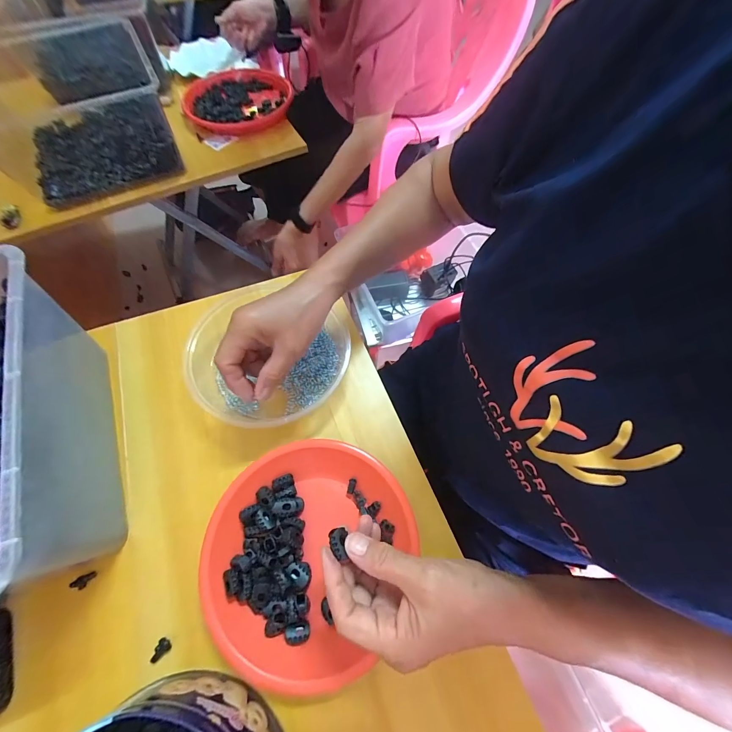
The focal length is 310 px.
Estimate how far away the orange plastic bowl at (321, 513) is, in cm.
30.6
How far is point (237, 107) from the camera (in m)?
0.72
